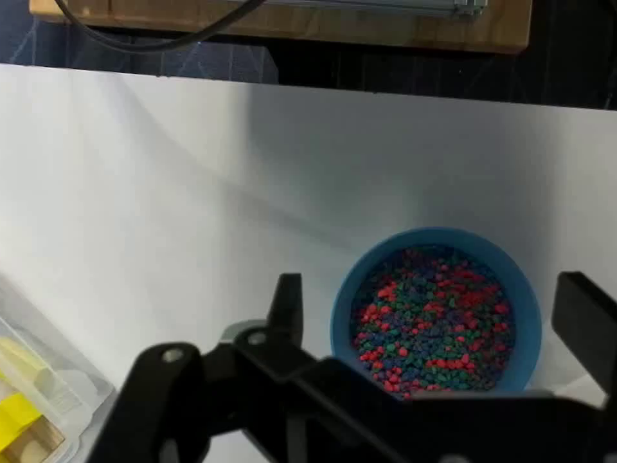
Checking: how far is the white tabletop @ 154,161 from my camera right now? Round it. 18 in
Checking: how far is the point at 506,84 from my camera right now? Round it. 45 in
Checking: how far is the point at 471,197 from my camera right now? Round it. 17 in
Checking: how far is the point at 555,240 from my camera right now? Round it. 17 in
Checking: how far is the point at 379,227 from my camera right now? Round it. 18 in
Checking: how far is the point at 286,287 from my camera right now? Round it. 6 in
